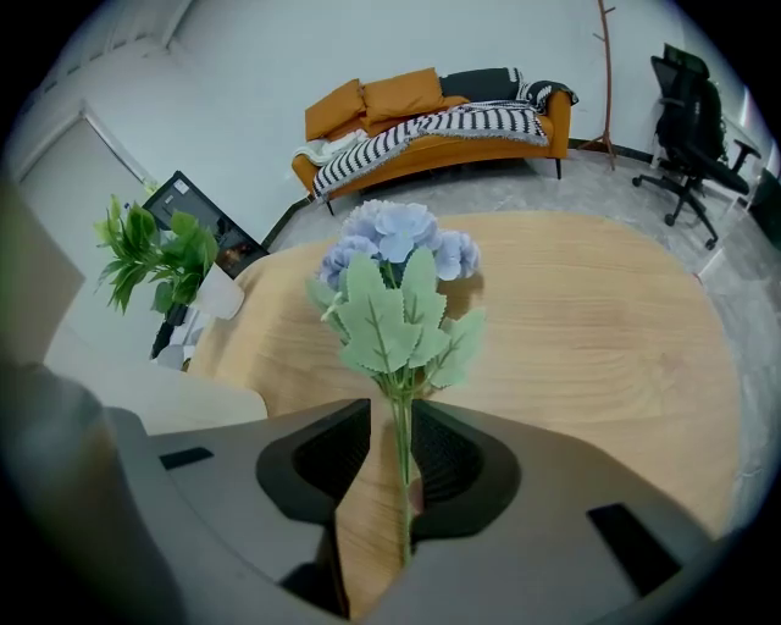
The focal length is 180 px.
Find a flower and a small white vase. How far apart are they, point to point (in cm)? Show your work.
Flower: at (345, 248), depth ~ 12.2 cm
Small white vase: at (217, 298), depth ~ 29.6 cm
Gap across the image ~ 31.9 cm
Depth gap = 29.6 - 12.2 = 17.4 cm
Total distance = sqrt(gap across the image**2 + depth gap**2) = sqrt(31.9**2 + 17.4**2) = 36.3 cm
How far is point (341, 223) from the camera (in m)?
1.308
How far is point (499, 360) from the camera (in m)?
0.124
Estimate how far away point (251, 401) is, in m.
0.180
